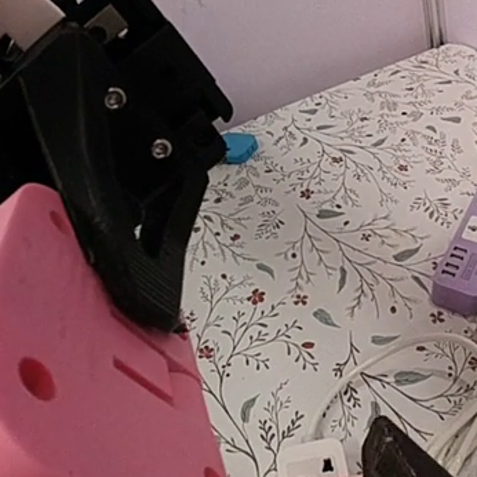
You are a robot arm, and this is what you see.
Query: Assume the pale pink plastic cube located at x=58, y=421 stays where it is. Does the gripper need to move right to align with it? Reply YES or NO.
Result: NO
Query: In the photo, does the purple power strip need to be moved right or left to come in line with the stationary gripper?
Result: left
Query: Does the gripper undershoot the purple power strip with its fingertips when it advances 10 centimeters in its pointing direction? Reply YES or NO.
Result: YES
